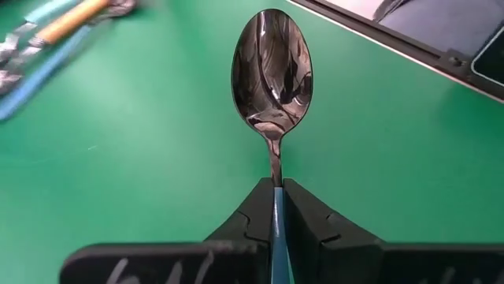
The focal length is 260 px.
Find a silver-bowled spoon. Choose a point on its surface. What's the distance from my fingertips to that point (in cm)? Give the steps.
Where the fingertips would meet: pixel (277, 189), depth ≈ 11.0 cm
Silver-bowled spoon: pixel (272, 77), depth ≈ 12.3 cm
Forward = object depth - fingertip depth = 12.3 - 11.0 = 1.3 cm
Right of the fingertips ≈ -0.2 cm
Down from the fingertips ≈ -5.1 cm
Distance = √(forward² + right² + down²) = √(1.3² + (-0.2)² + (-5.1)²) = 5.3 cm
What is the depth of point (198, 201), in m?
0.144
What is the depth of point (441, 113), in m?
0.165
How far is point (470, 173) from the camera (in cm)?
14.2
